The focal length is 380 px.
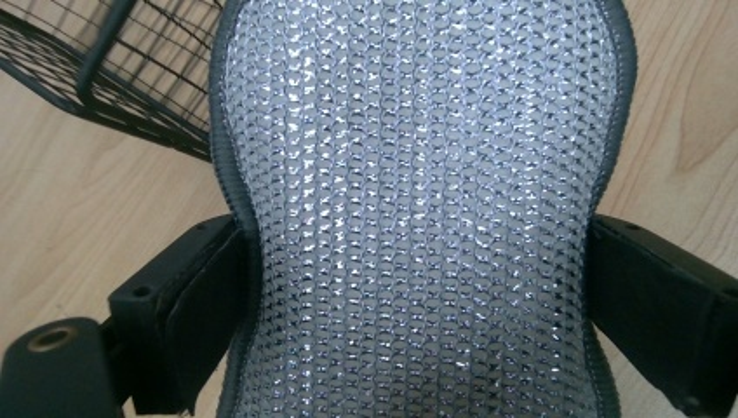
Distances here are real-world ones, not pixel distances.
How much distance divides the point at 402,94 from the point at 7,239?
254 mm

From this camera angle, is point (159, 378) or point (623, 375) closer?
point (159, 378)

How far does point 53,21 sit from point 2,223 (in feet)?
0.387

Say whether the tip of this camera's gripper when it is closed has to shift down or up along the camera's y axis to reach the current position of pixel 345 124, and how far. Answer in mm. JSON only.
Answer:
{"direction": "up", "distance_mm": 24}

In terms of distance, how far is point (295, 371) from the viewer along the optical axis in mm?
79

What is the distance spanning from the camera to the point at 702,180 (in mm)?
131

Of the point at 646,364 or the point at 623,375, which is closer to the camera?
the point at 646,364

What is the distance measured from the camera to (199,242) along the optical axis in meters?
0.073

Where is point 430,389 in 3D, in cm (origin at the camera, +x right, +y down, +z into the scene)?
(1.3, 3.8, 7.9)

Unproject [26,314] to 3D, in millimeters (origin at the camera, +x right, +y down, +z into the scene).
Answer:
(-185, 57, 203)

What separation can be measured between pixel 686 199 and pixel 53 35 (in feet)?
1.026

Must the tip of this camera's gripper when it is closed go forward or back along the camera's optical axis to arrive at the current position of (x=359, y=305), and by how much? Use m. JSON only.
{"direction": "back", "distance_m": 0.036}

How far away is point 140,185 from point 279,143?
0.504ft

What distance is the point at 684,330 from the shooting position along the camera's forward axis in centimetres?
6.3

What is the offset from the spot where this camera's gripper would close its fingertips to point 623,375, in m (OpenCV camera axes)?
(0.075, 0.048, 0.011)

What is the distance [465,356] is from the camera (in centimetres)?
7.8

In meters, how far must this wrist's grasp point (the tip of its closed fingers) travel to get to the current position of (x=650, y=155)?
0.099

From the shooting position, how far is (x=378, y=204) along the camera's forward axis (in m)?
0.076

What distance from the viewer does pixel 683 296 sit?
0.062 metres

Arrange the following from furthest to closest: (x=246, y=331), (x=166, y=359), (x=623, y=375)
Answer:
(x=623, y=375) > (x=246, y=331) > (x=166, y=359)

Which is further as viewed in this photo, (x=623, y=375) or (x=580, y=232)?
(x=623, y=375)

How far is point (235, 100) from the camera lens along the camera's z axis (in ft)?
0.250

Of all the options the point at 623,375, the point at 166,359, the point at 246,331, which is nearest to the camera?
the point at 166,359

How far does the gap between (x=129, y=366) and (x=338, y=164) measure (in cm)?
4.9

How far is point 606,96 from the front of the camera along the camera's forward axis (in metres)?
0.075

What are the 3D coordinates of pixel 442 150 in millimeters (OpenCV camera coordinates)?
(14, -12, 74)
